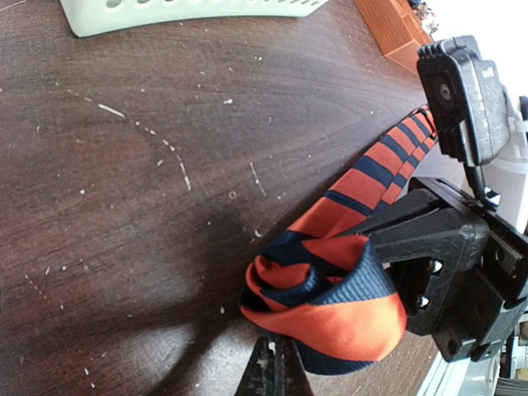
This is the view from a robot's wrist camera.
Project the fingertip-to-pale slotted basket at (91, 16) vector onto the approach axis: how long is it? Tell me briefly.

4.0 centimeters.

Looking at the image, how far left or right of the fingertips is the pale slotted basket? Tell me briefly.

About 7.5 centimeters to the left, I think.

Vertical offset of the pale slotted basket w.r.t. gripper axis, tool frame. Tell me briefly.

12.4 centimeters up in the wrist view.

